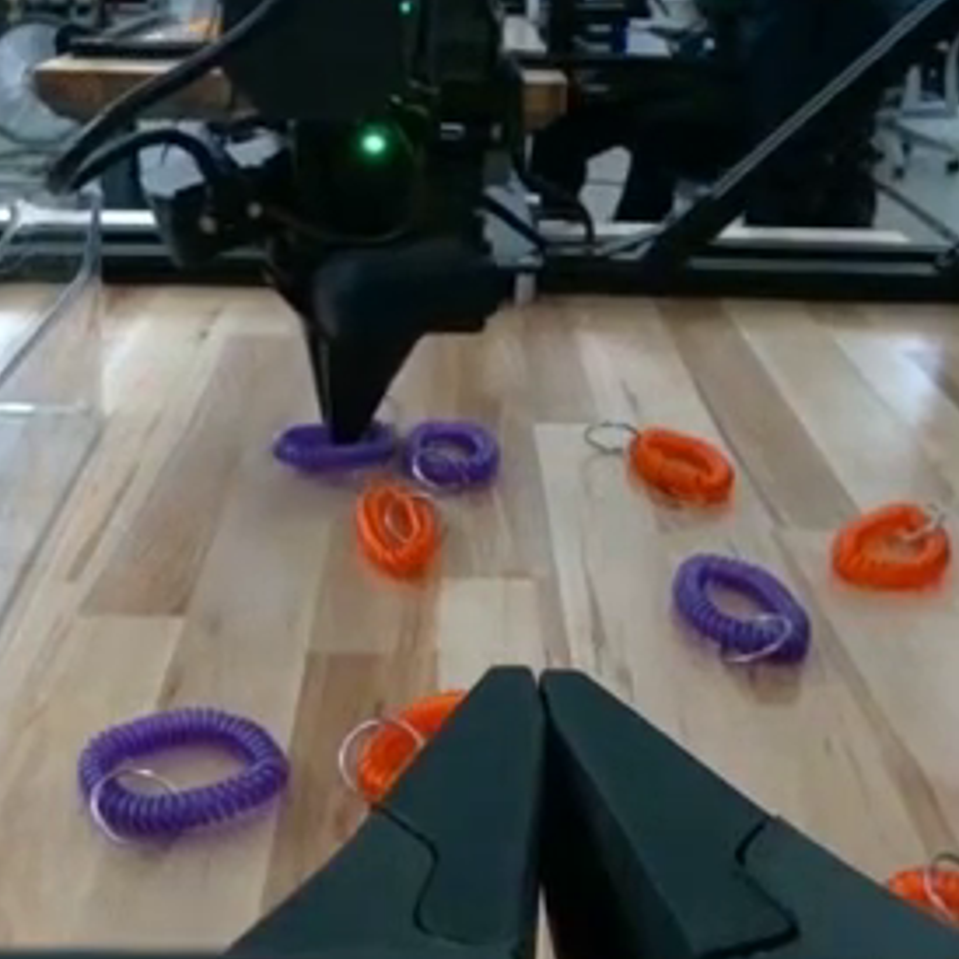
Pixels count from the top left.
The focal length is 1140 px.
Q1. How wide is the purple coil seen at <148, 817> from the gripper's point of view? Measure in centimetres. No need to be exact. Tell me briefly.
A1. It measures about 5 centimetres.

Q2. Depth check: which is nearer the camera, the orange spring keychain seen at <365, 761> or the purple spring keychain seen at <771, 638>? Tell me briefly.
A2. The orange spring keychain is nearer.

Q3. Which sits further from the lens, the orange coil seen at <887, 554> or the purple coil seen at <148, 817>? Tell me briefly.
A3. The orange coil is the farther one.

